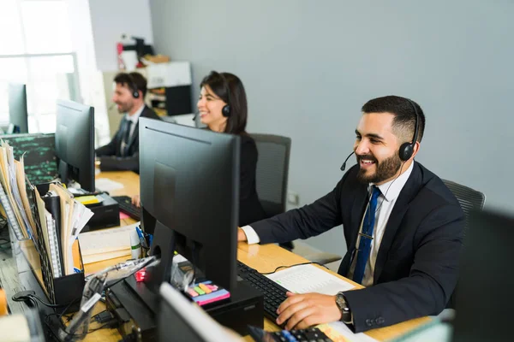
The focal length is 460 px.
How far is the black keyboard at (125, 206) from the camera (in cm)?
204.1
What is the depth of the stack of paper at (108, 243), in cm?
158.1
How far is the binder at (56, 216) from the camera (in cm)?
111.6
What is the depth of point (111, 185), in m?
2.53
